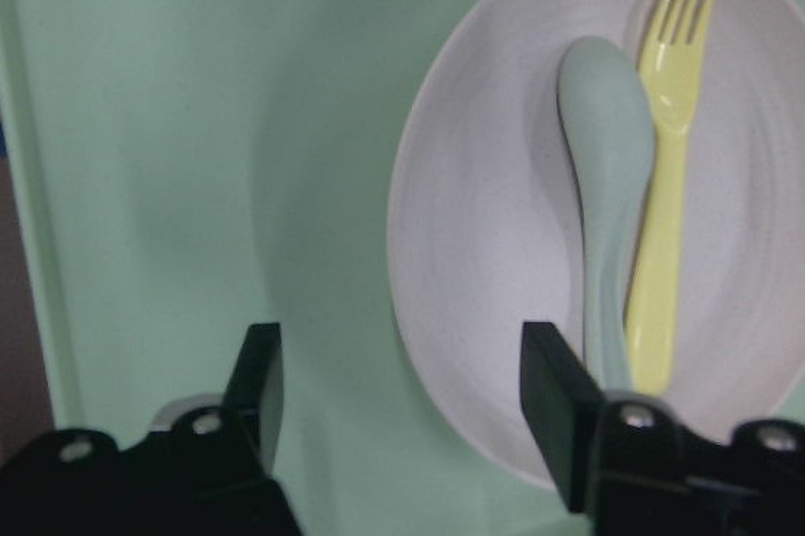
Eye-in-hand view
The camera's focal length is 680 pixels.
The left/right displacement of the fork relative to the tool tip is 96 millimeters to the right.
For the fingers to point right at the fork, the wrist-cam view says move up.
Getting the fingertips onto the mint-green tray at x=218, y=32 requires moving 50 millimeters to the left, 78 millimeters up and 43 millimeters forward.
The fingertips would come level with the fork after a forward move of 88 millimeters.
